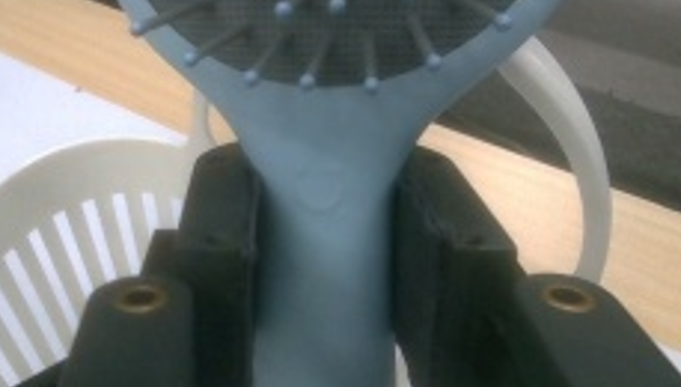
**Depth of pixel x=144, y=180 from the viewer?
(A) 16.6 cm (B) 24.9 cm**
A

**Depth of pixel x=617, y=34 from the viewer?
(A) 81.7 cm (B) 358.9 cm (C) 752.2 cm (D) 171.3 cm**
D

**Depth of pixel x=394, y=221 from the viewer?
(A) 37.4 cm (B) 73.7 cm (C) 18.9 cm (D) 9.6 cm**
D

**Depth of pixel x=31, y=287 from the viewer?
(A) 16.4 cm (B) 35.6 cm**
A

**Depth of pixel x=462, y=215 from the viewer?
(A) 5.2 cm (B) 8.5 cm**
B

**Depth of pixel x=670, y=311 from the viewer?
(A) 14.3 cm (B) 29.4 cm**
B

